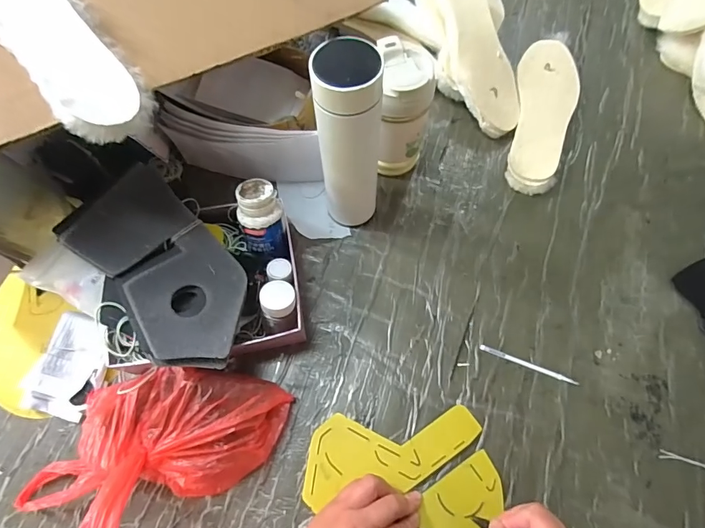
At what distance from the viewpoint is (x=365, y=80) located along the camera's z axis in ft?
1.087

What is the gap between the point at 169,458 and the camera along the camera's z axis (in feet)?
1.240

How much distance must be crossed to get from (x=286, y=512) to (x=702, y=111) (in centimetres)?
74.5

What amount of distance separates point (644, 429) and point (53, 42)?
67.6 centimetres

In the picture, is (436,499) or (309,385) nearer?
(436,499)

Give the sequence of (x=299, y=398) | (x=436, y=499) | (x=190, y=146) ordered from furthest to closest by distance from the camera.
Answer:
(x=190, y=146), (x=299, y=398), (x=436, y=499)

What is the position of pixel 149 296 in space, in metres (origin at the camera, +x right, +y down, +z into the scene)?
(-0.200, 0.031, 0.393)

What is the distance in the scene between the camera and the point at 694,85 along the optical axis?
22.51 inches

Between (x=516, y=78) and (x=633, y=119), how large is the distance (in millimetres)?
178

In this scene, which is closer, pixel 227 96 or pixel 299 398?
pixel 299 398

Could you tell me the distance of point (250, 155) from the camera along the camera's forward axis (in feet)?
1.671

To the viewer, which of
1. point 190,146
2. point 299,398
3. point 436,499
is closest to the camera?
point 436,499

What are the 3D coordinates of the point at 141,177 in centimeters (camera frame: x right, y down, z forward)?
(-22.2, -9.1, 42.1)

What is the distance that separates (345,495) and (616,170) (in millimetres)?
534

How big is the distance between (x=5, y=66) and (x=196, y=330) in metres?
0.268

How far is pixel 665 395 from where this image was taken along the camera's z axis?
0.437 metres

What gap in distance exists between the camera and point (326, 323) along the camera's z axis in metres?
0.482

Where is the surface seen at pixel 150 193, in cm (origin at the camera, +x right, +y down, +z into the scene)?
(-21.3, -7.5, 42.1)

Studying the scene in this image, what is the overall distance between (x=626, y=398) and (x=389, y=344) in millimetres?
262

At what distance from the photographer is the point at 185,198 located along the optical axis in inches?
18.22

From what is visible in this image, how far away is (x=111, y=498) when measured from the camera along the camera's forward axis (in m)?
0.324

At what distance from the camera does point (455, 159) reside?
56.8 centimetres

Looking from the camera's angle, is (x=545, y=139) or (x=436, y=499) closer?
(x=436, y=499)
